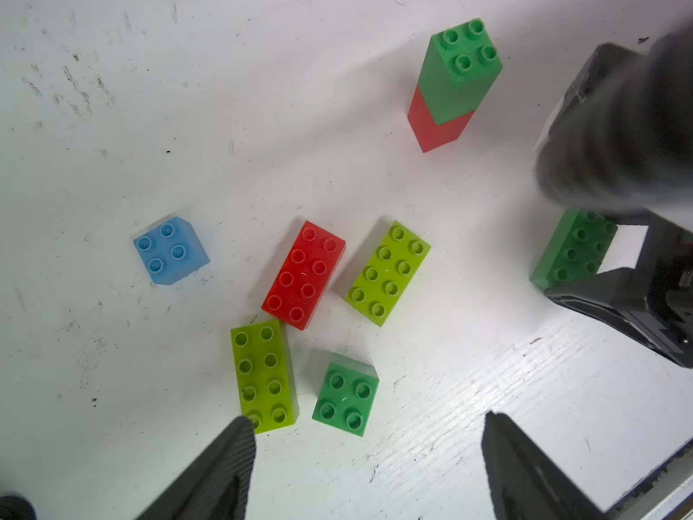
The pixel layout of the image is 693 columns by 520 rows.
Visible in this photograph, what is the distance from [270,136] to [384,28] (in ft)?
0.427

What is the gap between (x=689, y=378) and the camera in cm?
21.3

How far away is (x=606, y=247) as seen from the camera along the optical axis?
200mm

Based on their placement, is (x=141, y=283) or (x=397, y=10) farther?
(x=397, y=10)

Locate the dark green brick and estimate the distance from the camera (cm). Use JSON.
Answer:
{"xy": [572, 250], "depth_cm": 20.3}

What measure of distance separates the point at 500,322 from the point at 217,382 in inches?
8.15

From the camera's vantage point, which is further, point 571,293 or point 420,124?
point 420,124

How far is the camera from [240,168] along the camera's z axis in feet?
0.794

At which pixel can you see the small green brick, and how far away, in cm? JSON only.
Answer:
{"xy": [346, 395], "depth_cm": 18.2}

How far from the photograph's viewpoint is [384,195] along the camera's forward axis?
0.237m

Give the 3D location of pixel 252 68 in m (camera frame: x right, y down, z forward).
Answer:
(-0.074, -0.144, 0.253)

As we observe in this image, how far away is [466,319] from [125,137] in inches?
11.30

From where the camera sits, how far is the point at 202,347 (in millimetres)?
226

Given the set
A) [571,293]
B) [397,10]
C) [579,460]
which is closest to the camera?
[571,293]

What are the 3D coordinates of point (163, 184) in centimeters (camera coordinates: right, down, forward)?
(-13.5, -5.3, 24.2)

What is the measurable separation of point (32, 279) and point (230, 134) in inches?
6.52

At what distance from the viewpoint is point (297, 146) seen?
0.798 feet

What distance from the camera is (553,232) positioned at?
9.00 inches

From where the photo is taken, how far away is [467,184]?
0.777 ft
